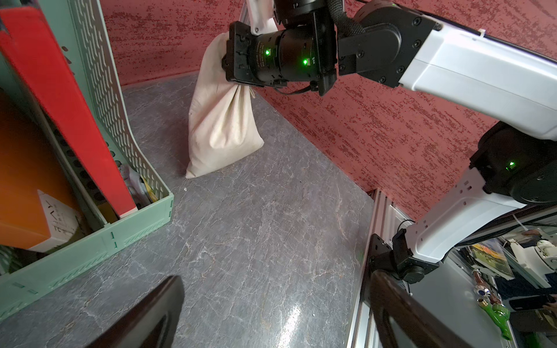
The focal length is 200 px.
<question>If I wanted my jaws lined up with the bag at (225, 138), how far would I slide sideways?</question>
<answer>About 8.7 cm to the left, I think.</answer>
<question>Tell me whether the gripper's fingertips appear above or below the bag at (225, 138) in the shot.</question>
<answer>In the shot, the gripper's fingertips are below the bag at (225, 138).</answer>
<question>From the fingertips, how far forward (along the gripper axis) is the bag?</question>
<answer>Still 26.1 cm.</answer>
